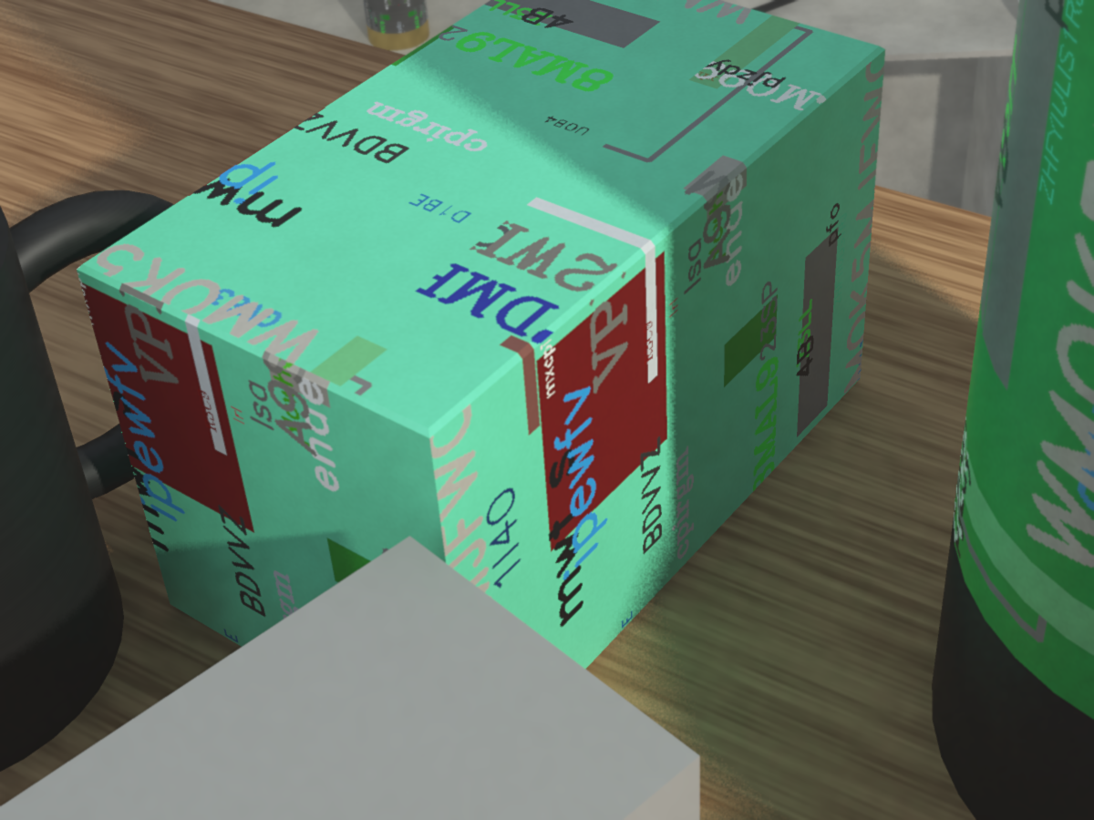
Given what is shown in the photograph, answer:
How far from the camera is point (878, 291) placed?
376 mm

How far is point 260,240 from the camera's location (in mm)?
270

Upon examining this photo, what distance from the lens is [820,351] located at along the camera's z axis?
1.086 ft

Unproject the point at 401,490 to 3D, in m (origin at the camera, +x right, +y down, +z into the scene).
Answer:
(-0.020, 0.011, 0.245)

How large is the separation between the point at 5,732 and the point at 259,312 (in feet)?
0.283

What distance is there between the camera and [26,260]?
0.920ft

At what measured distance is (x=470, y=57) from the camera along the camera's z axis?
1.015ft

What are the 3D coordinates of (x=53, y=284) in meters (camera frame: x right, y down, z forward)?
(-0.111, -0.028, 0.394)

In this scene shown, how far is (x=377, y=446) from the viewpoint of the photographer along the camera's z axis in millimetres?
242

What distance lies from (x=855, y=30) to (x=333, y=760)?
1.265 meters

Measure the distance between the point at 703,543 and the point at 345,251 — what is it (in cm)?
9.3

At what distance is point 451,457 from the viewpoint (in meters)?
0.239

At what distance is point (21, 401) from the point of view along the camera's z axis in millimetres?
265

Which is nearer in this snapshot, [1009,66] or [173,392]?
[173,392]

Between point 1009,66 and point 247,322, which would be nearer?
point 247,322

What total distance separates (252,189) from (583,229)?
0.179ft

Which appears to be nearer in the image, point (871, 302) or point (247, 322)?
point (247, 322)

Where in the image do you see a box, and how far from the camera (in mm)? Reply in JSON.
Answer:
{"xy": [502, 312], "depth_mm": 252}
